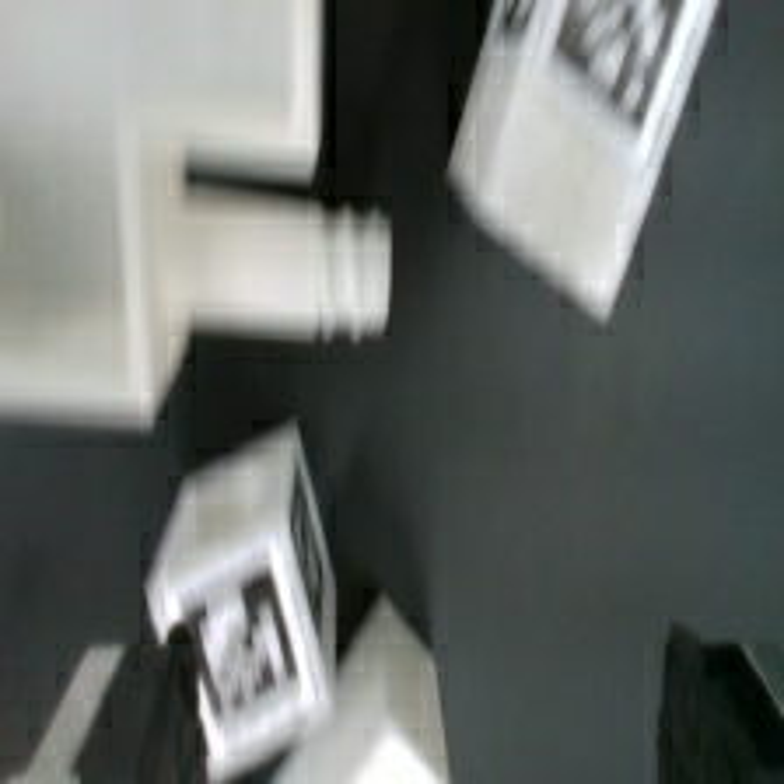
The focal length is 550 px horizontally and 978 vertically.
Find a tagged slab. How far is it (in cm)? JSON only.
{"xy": [579, 134], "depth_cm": 10.4}
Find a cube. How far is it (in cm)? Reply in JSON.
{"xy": [239, 596], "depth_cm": 11.7}
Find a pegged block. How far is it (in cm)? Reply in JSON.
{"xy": [299, 267], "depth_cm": 11.3}
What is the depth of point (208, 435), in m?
0.140
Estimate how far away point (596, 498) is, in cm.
15.4
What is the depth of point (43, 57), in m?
0.118
